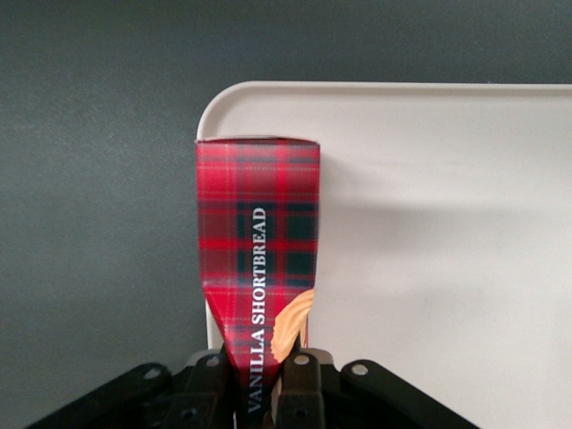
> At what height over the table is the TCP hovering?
approximately 6.6 cm
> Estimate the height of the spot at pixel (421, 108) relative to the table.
approximately 0.0 cm
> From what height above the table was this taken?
approximately 22.2 cm
